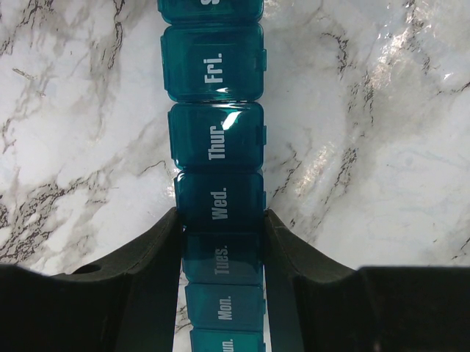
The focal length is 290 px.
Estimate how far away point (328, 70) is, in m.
0.131
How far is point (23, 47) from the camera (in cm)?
13.6
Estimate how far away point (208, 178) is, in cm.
12.4
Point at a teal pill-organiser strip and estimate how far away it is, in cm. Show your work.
Location: (214, 137)
Edge pixels: (170, 138), (265, 137)
Apparent size = √((265 - 170)² + (138 - 137)²) = 95 px
Actual size ≈ 4.0 cm
Depth = focal length · actual size / apparent size = 290 · 4.0 / 95 = 12.2 cm
